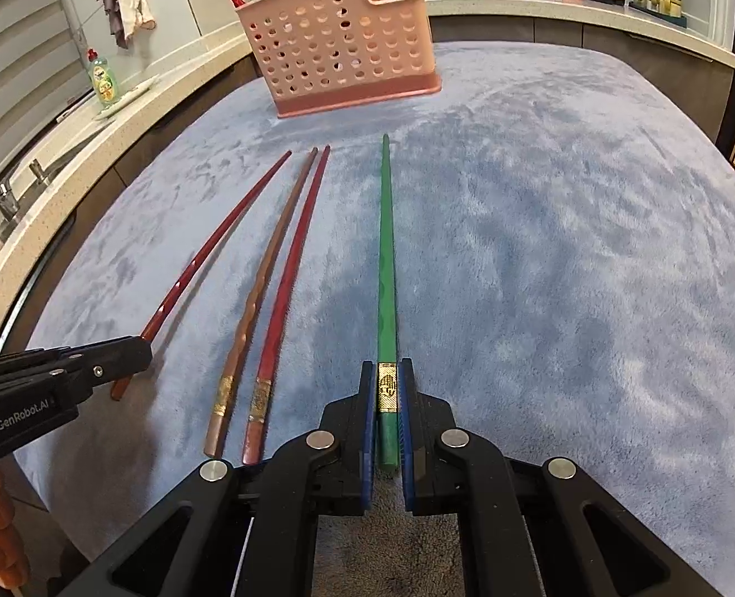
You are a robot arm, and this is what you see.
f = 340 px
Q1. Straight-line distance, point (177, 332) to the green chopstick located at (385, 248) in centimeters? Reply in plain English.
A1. distance from point (177, 332) to the green chopstick located at (385, 248) is roughly 13.1 centimetres

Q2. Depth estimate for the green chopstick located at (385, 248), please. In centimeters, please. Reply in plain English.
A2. The green chopstick located at (385, 248) is at a depth of 17.5 centimetres.

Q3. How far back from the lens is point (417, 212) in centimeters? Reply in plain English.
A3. Point (417, 212) has a depth from the camera of 19.0 centimetres.

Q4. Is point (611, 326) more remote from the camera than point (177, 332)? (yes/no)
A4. no

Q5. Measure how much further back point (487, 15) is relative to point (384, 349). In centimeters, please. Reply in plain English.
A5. Subtracting the depth of point (384, 349) from that of point (487, 15) gives 38.0 centimetres.

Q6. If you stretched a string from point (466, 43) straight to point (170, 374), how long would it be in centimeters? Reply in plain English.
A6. The straight-line distance between point (466, 43) and point (170, 374) is 55.3 centimetres.

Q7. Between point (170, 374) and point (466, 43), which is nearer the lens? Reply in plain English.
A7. Comparing point (466, 43) with point (170, 374), the nearer to the camera is point (170, 374).

